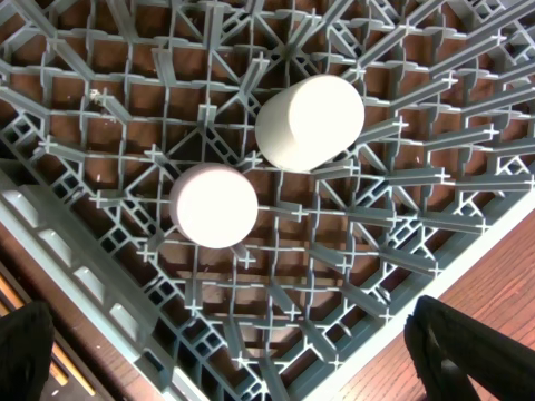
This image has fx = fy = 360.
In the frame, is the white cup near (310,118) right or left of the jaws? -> right
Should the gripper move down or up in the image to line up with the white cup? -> up
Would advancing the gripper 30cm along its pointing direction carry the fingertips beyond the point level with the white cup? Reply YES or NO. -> YES
